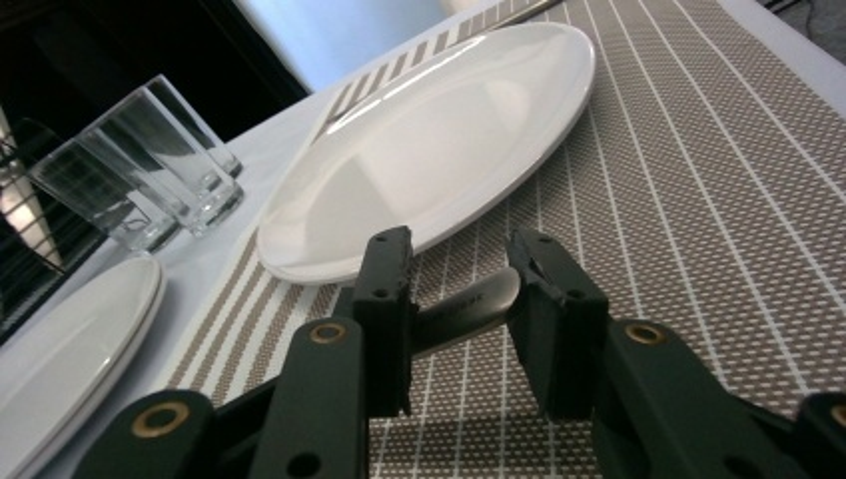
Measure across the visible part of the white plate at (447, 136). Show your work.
Actual size ≈ 18.5 cm
Edges: (262, 258), (592, 48)
Size in pixels = √((592 - 262)² + (258 - 48)²) = 391 px
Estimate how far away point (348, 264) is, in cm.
17.5
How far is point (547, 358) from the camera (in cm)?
7.6
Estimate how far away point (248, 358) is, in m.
0.198
